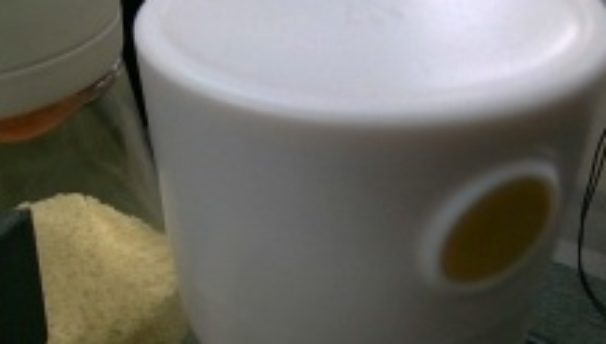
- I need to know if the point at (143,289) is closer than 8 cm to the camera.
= Nope
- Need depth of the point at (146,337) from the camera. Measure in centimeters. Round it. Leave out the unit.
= 17
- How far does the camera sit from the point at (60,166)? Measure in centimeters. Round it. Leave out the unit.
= 14
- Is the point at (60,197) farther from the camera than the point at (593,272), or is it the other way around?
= point at (593,272)
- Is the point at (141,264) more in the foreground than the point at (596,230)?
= Yep
